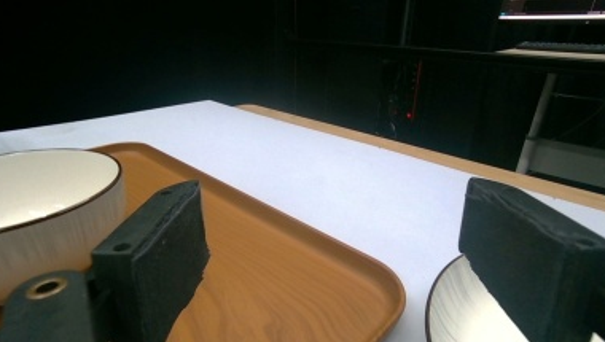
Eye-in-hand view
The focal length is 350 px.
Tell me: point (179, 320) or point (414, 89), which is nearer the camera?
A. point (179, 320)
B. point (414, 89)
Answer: A
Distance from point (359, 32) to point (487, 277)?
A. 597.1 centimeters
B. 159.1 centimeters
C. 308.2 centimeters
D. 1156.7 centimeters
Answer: B
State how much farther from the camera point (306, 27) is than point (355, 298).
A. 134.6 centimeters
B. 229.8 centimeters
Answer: A
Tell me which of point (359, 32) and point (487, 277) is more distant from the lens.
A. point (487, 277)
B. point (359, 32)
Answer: B
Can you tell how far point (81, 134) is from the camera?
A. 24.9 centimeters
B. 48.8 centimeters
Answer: B
